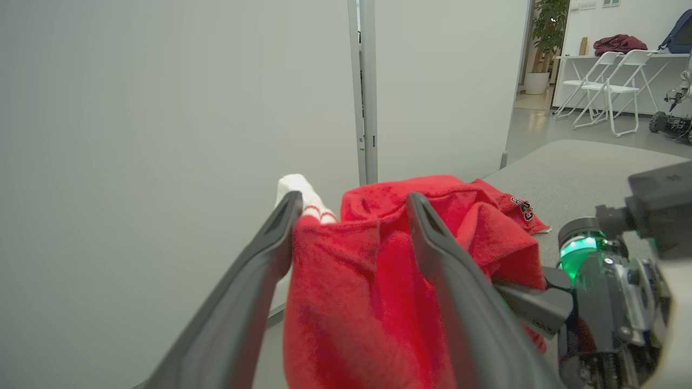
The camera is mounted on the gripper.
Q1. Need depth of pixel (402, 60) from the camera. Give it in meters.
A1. Roughly 0.803 m.

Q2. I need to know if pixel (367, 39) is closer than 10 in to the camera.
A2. No.

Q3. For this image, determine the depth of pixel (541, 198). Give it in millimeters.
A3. Roughly 657 mm.

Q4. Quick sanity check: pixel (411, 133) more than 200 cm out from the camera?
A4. No.

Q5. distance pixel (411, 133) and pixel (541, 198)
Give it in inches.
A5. Roughly 17.0 in.

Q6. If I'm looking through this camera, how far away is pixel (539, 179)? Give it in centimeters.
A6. Roughly 75.9 cm.

